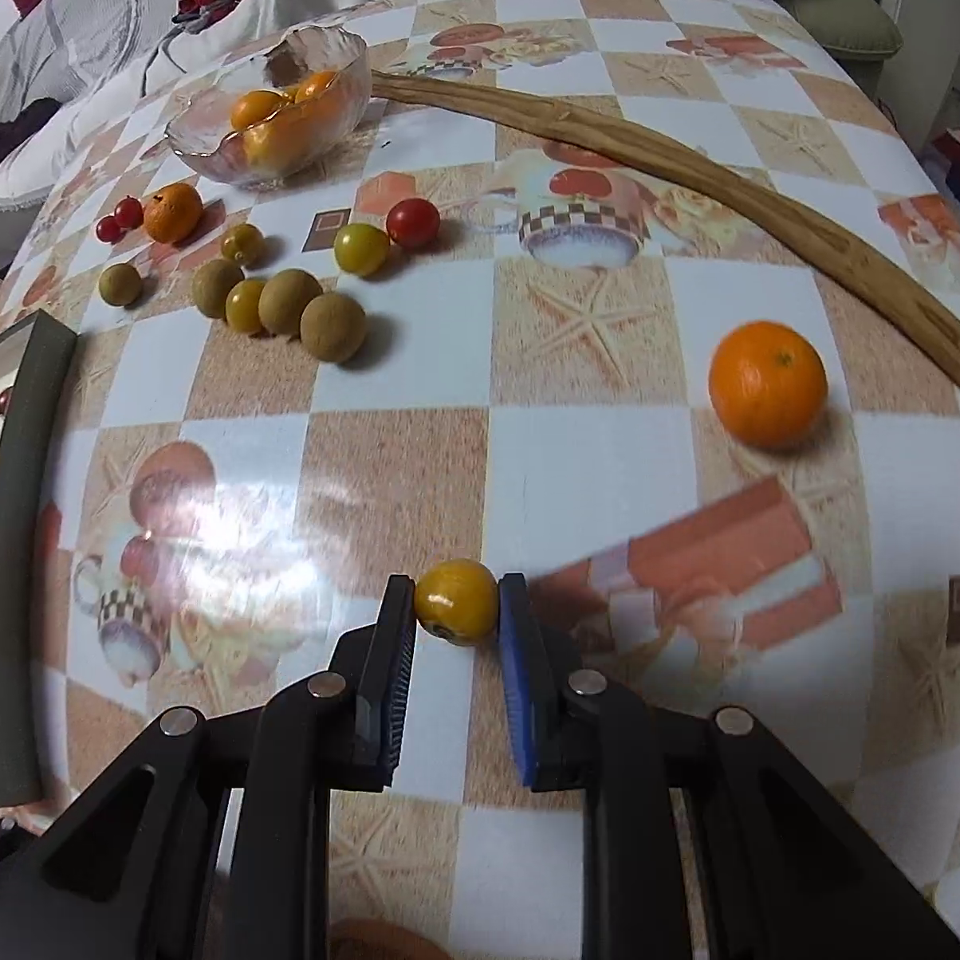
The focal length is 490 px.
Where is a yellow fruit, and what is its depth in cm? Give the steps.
Location: (458, 598)
Endpoints: (456, 559), (456, 643)
Size in pixels = 643 − 559 = 84 px
Actual size ≈ 2.1 cm
Distance = focal length × actual size / size in pixels = 490 × 2.1 / 84 = 12.2 cm
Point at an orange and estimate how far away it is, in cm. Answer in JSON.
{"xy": [768, 382], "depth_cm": 11.2}
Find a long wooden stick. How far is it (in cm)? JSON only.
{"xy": [816, 238], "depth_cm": 13.9}
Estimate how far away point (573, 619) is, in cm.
13.3
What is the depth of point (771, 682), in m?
0.11
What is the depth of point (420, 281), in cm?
18.0
